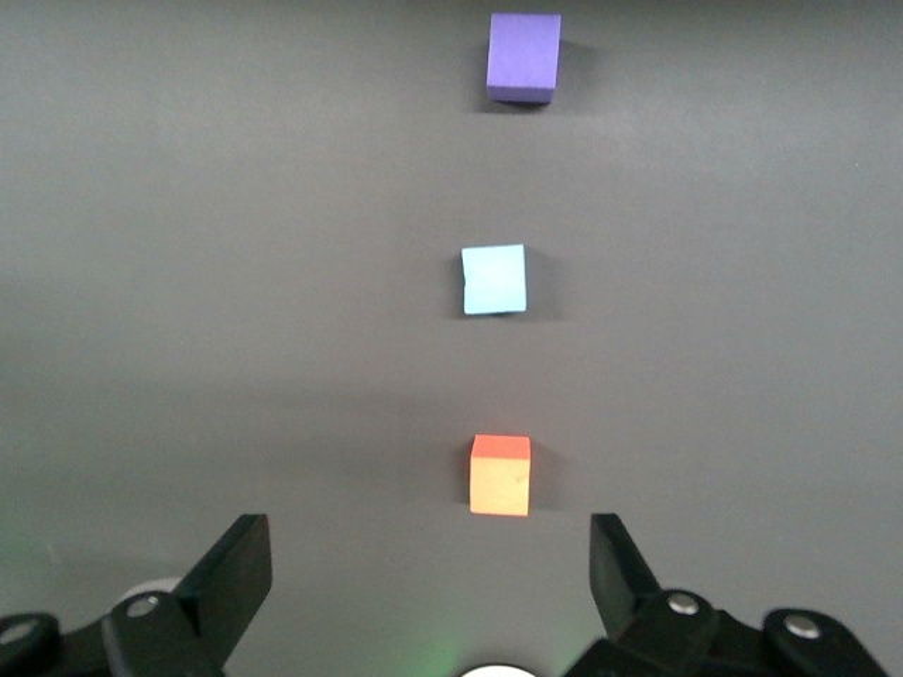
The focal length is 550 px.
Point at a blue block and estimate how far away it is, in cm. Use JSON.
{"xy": [494, 278], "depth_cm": 52.3}
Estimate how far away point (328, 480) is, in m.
0.65
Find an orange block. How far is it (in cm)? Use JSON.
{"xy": [502, 476], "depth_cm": 55.8}
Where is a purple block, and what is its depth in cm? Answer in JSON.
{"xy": [524, 57], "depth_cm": 47.9}
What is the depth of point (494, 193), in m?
0.56
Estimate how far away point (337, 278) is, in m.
0.60
